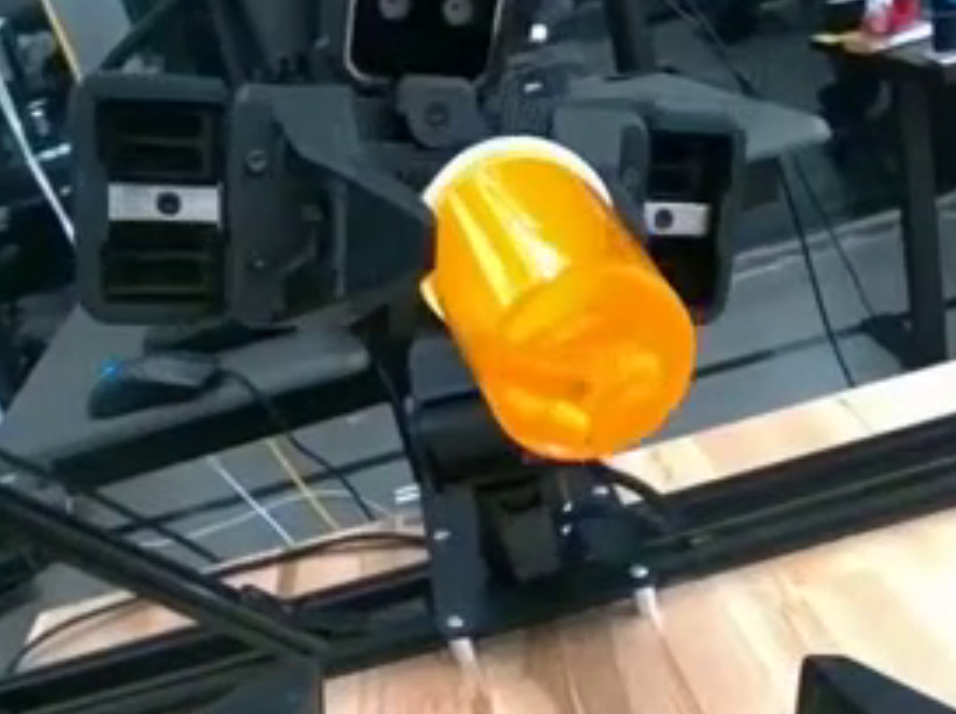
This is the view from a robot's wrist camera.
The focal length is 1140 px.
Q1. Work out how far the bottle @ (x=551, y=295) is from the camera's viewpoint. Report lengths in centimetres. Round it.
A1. 19 centimetres

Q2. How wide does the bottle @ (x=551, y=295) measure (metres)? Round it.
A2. 0.04 metres

